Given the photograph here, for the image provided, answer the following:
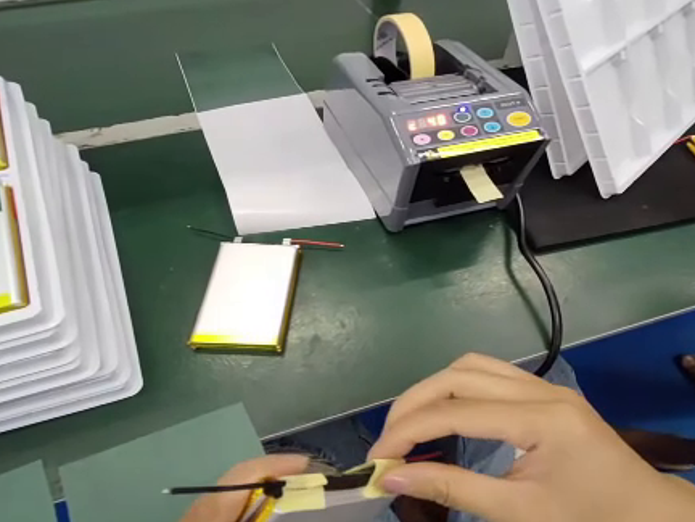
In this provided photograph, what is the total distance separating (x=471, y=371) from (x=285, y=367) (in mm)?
184

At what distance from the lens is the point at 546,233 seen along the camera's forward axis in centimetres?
43.6

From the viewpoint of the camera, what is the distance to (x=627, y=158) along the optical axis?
0.453 m

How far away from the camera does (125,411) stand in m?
0.354

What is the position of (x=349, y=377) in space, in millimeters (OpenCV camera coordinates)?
(2, 112, 365)

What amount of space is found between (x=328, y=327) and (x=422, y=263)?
0.112 metres

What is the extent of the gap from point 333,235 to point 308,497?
0.304 m

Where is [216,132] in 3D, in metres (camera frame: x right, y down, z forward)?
(-0.137, -0.178, 0.537)

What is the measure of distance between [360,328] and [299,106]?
1.150 feet

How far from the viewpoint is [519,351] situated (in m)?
0.381

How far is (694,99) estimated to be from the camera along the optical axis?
0.517m

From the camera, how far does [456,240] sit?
0.449m

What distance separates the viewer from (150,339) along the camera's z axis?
0.386m

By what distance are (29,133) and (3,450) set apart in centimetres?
29.2

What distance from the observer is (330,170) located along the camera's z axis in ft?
1.598

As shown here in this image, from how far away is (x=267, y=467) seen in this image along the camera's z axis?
0.599 ft

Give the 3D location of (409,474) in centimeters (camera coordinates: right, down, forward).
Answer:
(2.4, 11.0, 19.4)

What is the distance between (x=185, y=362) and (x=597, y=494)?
28.8cm
